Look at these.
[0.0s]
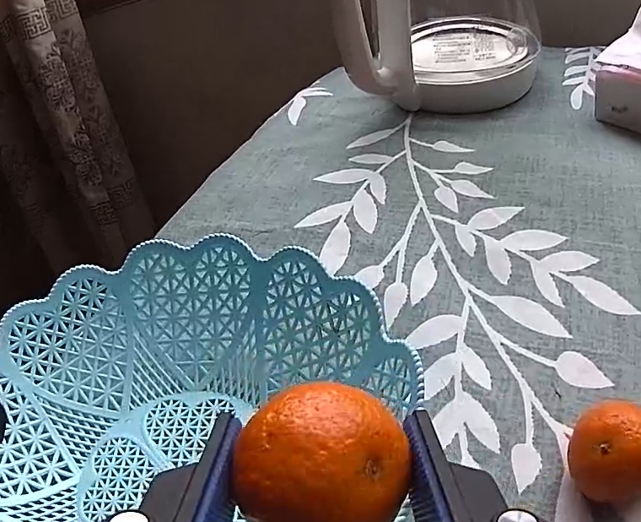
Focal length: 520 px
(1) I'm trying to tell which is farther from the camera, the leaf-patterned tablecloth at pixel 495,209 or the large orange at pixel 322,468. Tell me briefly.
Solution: The leaf-patterned tablecloth.
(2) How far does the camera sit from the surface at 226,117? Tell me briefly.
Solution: Approximately 90.4 cm.
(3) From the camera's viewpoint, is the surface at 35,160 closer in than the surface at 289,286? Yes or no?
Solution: no
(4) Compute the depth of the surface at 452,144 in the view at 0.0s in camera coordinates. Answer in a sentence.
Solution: I'd estimate 37.9 cm.
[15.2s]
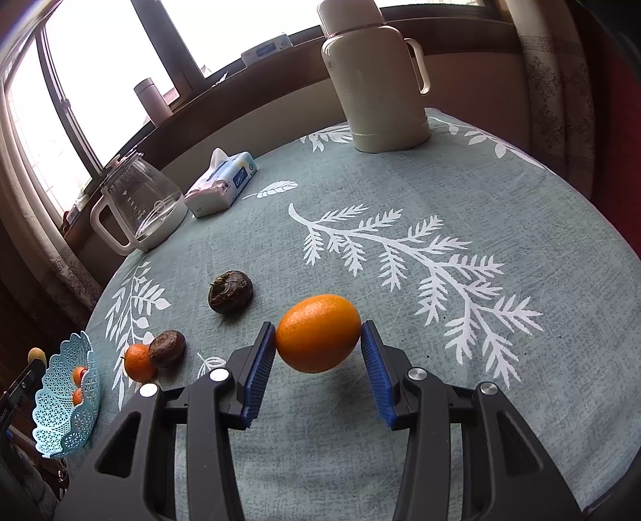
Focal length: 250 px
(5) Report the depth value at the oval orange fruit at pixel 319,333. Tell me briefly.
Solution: About 11.0 cm.
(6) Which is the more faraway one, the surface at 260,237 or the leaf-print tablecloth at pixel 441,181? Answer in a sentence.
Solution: The surface at 260,237, it's more distant.
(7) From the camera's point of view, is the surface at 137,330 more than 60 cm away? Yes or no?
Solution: no
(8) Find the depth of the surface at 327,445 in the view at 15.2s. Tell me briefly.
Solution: Close to 10.9 cm.
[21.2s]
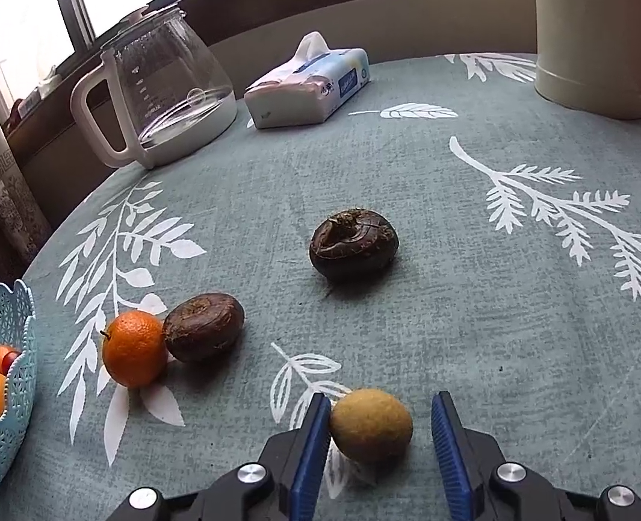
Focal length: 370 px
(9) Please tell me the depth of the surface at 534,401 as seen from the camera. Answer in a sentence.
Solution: The depth is 11.0 cm.
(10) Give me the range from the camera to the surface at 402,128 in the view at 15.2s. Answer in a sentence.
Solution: It's about 28.7 cm away.
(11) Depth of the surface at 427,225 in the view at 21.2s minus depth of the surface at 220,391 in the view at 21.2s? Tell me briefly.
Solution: Looks like 3.6 cm.
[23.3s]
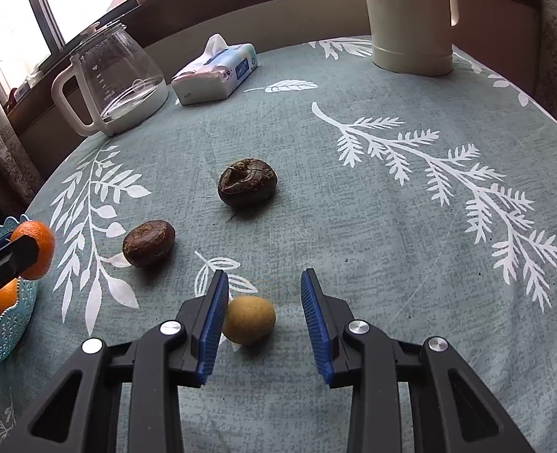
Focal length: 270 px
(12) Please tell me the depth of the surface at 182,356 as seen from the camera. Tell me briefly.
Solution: 7.0 cm, roughly.
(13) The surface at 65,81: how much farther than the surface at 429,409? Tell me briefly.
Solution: 23.5 cm.
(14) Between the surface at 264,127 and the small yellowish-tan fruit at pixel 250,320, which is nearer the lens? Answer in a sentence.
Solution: The small yellowish-tan fruit at pixel 250,320 is nearer.
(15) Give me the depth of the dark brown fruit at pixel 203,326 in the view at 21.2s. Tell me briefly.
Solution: About 16.2 cm.
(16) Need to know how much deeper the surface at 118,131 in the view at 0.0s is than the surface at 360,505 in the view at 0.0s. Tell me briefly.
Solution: About 85.5 cm further away.
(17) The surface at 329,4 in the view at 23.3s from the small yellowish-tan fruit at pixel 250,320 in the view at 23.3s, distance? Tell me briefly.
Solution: Best guess: 63.8 cm.
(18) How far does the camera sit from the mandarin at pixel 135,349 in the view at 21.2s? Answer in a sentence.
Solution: It's roughly 16.3 cm from the lens.
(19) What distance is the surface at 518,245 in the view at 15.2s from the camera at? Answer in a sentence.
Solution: The camera is 13.9 cm from the surface at 518,245 in the view at 15.2s.
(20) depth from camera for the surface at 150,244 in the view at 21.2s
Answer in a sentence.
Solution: It's 28.2 cm away.
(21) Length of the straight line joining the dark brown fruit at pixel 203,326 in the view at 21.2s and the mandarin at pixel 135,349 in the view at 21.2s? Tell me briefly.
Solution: About 4.1 cm, straight-line.
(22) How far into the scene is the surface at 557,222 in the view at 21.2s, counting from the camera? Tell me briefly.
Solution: Approximately 16.8 cm.
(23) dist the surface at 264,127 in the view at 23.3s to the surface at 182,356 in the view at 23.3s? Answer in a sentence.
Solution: The distance is about 23.4 cm.
